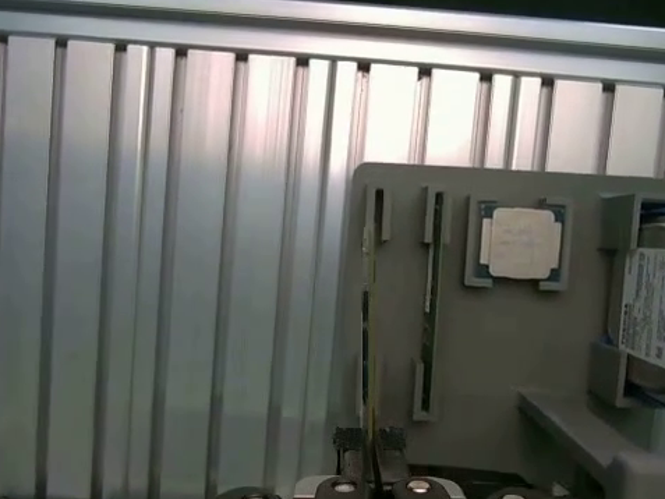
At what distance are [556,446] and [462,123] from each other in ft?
0.724

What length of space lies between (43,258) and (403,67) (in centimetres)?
27.1

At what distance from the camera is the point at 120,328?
0.367m

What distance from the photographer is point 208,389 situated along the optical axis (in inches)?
14.39

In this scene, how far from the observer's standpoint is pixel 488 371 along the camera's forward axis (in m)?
0.352

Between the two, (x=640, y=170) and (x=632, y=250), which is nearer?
(x=632, y=250)

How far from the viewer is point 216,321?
0.365m

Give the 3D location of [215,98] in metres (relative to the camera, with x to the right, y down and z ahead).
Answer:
(-0.077, -0.099, 0.366)

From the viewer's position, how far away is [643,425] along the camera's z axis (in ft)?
1.149

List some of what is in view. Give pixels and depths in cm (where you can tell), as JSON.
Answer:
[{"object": "held ram", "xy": [368, 356]}, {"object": "tray", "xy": [505, 356], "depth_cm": 35.2}]

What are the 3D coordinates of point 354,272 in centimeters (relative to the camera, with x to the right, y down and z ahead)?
(1.5, 1.5, 35.7)

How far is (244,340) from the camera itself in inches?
14.36

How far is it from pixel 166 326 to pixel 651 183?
33.1 centimetres

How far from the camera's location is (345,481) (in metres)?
0.111

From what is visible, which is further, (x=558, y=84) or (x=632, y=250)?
(x=558, y=84)

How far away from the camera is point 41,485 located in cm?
36.9

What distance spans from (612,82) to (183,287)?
31.2 cm
